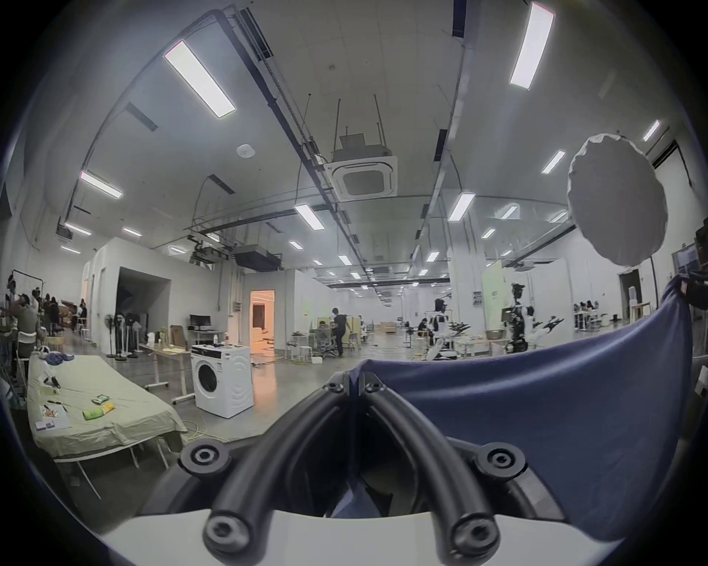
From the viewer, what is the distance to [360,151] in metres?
2.670

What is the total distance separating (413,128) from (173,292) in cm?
807.2

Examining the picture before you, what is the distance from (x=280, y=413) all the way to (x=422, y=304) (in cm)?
649.9

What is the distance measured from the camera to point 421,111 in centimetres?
330.1

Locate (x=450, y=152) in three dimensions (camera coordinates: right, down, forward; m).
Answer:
(1.894, -2.606, 3.322)

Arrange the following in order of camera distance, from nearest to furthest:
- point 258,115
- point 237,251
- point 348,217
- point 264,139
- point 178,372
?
point 178,372, point 258,115, point 264,139, point 237,251, point 348,217

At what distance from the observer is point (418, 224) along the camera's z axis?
310.52 inches

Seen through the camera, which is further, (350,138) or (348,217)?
(348,217)

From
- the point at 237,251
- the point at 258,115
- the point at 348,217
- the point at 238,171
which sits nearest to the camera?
the point at 258,115

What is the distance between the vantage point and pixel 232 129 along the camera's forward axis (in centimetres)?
338.3

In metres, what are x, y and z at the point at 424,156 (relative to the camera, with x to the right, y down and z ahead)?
(1.858, -3.370, 4.657)

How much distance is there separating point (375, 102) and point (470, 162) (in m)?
3.258

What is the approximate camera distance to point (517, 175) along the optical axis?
185.35 inches

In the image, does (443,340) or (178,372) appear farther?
(443,340)

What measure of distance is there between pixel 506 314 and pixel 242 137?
243.11 inches

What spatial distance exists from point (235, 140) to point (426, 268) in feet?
25.599

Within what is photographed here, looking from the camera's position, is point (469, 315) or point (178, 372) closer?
point (178, 372)

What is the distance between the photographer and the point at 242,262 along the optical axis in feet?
21.530

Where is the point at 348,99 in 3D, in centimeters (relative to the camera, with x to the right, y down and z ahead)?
(-10.6, -368.4, 310.8)

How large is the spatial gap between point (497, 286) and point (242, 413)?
182.86 inches

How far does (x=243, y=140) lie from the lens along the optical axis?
3780 millimetres

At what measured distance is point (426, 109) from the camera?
10.586ft

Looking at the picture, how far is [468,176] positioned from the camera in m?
5.305
